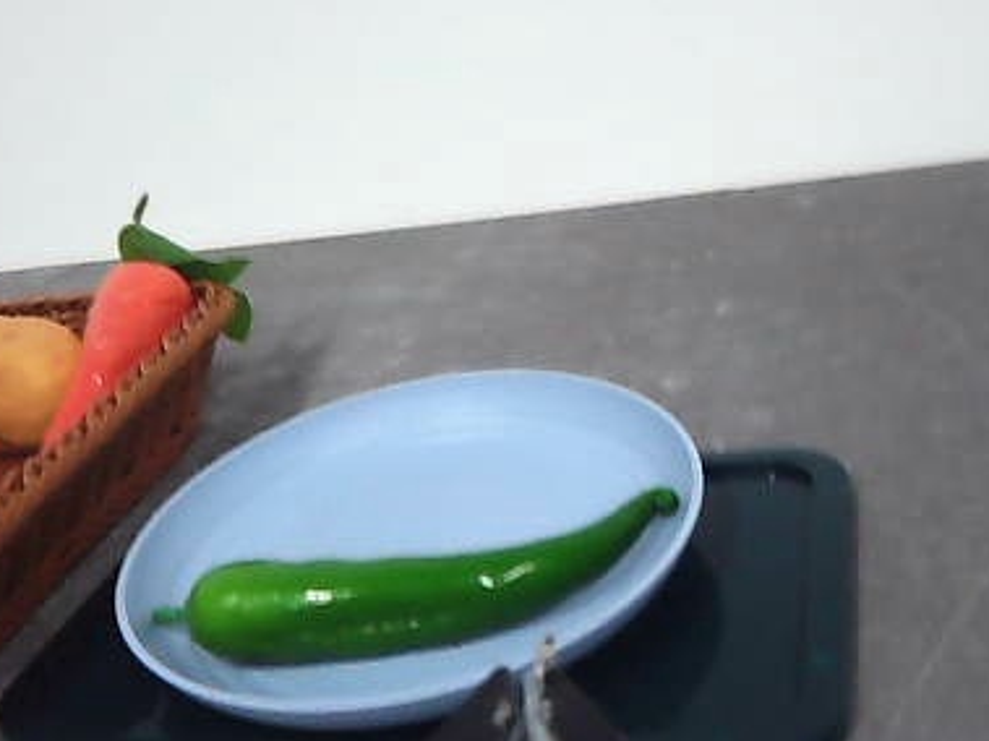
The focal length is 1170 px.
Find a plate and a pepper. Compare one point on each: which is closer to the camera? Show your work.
Plate: at (478, 460), depth ≈ 46.2 cm
Pepper: at (332, 606), depth ≈ 35.8 cm
Depths: 35.8 < 46.2
Closer to the camera: pepper
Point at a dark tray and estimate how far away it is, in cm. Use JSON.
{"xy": [726, 682], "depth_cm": 33.4}
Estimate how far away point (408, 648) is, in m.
0.366
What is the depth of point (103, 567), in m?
0.457
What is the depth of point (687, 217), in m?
0.691
